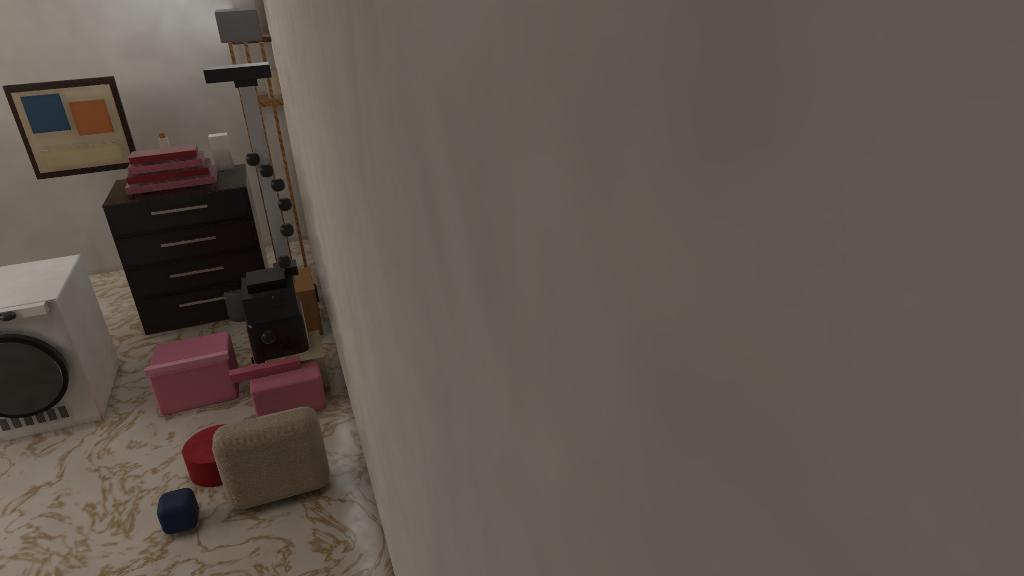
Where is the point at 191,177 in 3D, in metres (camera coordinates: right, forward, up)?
(-2.283, 4.751, 0.787)

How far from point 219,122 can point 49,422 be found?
290.5 cm

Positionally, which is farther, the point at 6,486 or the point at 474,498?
the point at 6,486

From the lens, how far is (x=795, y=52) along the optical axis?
179 mm

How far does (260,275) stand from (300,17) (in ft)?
8.058

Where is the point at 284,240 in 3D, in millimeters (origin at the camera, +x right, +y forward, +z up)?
(-1403, 4114, 293)

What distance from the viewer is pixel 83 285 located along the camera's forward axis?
417.3 centimetres

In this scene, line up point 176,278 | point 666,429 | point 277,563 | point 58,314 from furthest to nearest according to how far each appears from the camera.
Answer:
point 176,278, point 58,314, point 277,563, point 666,429

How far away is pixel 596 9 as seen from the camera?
27.6cm

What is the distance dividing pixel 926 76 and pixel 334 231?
89.16 inches

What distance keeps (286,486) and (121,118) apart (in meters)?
3.503

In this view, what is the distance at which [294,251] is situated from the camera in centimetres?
623.3

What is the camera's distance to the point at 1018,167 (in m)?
0.130

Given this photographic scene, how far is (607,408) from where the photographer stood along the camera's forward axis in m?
0.345

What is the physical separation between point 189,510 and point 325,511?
0.625 m

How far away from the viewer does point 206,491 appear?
3460 millimetres

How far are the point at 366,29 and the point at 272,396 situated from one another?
11.204 feet

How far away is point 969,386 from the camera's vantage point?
14.9 centimetres

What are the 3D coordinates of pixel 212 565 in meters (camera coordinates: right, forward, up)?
(-1.363, 3.036, -1.263)

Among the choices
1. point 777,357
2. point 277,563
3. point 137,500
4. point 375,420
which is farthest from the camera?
point 137,500

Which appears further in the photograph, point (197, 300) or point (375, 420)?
point (197, 300)

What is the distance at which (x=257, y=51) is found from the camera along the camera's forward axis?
565.7cm

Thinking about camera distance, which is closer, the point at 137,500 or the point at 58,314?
the point at 137,500
